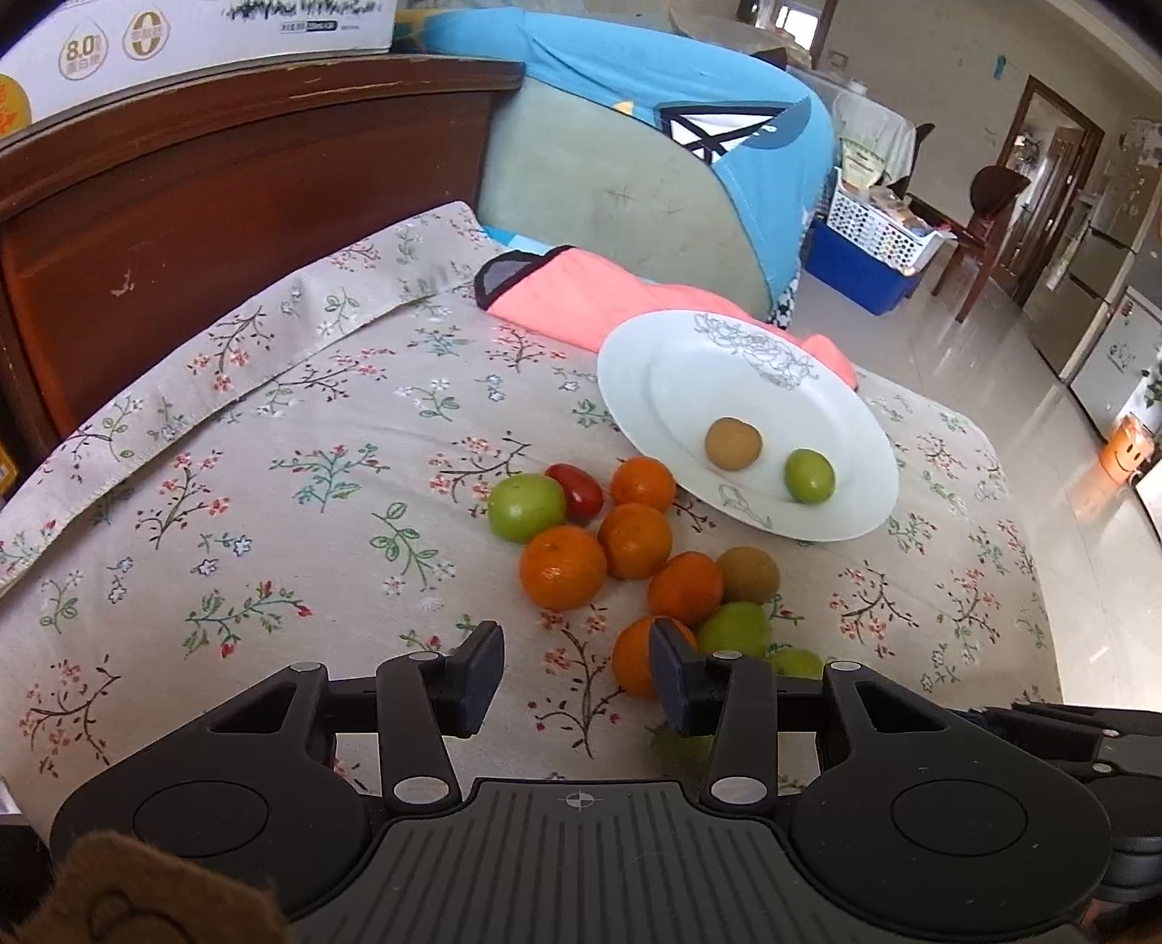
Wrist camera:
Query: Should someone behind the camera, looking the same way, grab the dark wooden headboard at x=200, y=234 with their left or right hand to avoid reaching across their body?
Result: left
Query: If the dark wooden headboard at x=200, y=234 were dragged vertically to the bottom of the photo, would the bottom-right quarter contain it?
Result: no
